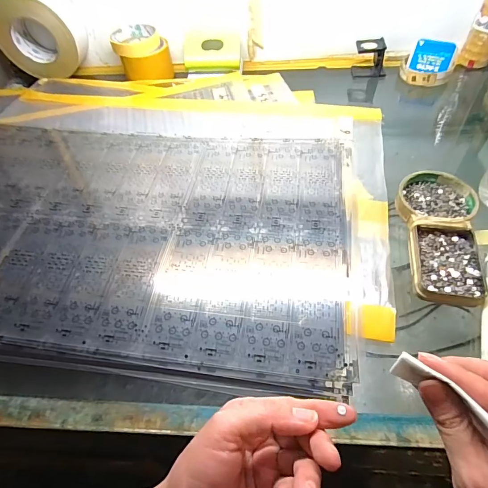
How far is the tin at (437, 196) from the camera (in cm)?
39.7
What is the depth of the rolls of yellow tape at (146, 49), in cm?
62.4
